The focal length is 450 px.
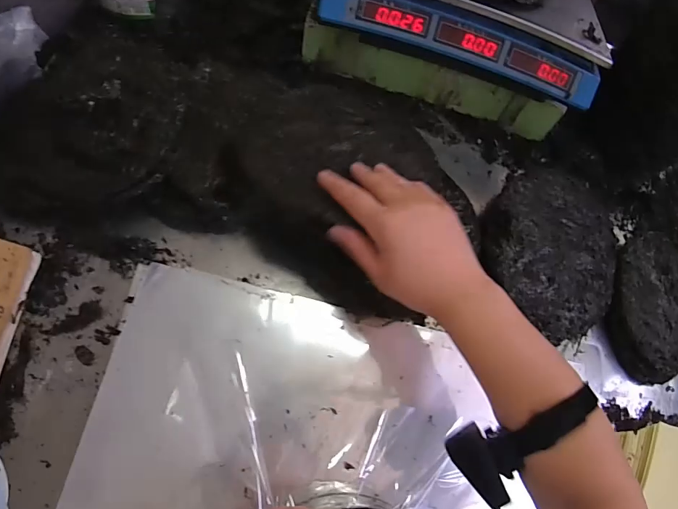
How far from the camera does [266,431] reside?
37.1cm

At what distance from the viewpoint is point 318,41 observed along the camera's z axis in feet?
1.689

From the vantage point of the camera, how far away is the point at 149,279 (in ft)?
1.385

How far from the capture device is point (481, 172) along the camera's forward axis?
21.89 inches

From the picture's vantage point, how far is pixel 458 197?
49.1 cm

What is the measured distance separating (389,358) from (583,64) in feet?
1.306

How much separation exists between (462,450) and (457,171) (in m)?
0.354

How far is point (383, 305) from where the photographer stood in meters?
0.455

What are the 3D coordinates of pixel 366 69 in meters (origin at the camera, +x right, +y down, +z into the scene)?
(0.043, -0.235, 0.543)

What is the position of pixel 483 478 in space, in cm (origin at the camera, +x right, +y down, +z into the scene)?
(11.3, 16.2, 29.0)

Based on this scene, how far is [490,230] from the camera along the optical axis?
1.648 feet

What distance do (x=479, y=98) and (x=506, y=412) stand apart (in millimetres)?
403

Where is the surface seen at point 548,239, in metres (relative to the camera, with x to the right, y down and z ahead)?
(0.250, -0.015, 0.489)

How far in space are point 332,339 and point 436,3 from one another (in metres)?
0.362

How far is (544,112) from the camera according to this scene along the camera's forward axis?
1.745 ft

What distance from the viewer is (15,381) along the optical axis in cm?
36.8

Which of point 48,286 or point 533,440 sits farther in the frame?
point 48,286

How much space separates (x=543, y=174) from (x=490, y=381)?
12.32 inches

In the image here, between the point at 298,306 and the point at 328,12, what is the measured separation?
1.005ft
